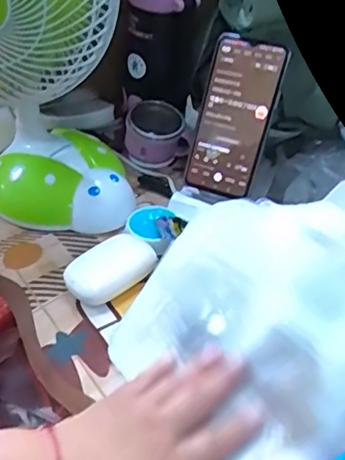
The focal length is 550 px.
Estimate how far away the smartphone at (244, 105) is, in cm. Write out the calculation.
Opposite edges: (255, 41), (214, 194)
Physical span across the line of sight ≈ 16.6 cm
Span in the image = √((255 − 214)² + (194 − 41)²) = 158 px
Distance from the camera = focal length × physical span ÷ span in the image = 550 × 16.6 ÷ 158 = 57.8 cm
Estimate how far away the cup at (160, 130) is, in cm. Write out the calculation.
Opposite edges: (156, 100), (156, 167)
Physical span across the line of sight ≈ 8.4 cm
Span in the image = 167 − 100 = 67 px
Distance from the camera = focal length × physical span ÷ span in the image = 550 × 8.4 ÷ 67 = 69.0 cm
